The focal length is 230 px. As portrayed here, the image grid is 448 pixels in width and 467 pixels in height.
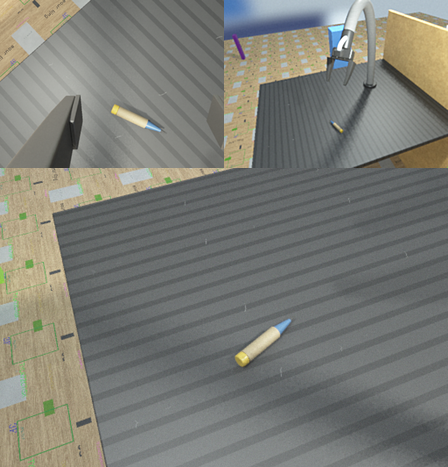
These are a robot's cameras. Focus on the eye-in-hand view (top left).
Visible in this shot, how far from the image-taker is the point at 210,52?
0.426 metres

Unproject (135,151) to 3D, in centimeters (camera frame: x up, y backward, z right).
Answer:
(-12.1, -40.5, 4.1)

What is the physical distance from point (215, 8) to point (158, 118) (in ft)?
0.785

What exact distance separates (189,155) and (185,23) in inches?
9.63

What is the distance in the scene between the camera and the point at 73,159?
404mm

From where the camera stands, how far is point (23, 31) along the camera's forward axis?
4.218 ft

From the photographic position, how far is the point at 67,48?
1.409 feet

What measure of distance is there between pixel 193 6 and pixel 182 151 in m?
0.275

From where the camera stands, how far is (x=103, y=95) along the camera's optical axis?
41.8cm

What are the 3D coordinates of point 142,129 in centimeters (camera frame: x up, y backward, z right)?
(-8.3, -41.0, 5.4)

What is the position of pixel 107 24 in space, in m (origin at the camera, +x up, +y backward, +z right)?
(0.113, -0.434, -0.009)

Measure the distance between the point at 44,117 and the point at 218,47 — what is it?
349 mm

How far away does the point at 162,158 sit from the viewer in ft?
1.323

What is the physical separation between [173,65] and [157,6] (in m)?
0.119

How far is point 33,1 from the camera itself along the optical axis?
130.7 centimetres

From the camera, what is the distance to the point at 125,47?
0.429 metres

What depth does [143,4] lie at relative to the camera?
17.27 inches

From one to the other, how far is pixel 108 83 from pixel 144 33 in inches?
4.59
